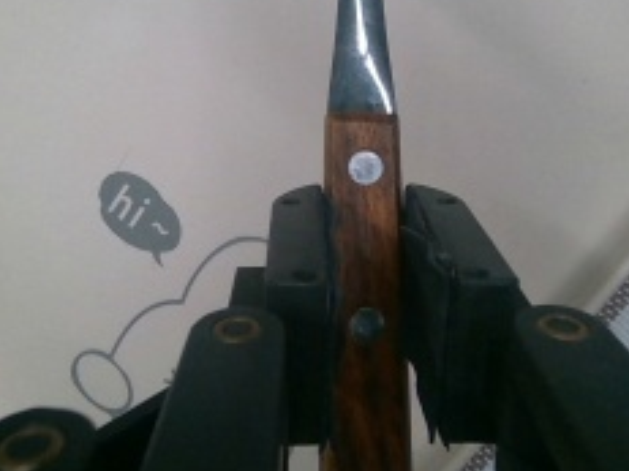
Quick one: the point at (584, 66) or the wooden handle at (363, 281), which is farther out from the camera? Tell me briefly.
The point at (584, 66) sits farther back.
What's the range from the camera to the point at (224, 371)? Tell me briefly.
Roughly 2.4 inches from the viewpoint.
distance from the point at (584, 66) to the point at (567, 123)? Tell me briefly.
0.7 inches or so.
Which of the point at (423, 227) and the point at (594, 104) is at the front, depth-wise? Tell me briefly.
It's the point at (423, 227).
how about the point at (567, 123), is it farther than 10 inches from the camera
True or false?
false
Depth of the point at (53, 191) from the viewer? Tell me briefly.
Looks like 7.4 inches.
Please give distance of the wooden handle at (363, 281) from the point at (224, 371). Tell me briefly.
Around 1.2 inches.
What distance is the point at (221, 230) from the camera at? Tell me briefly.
Depth: 7.0 inches.
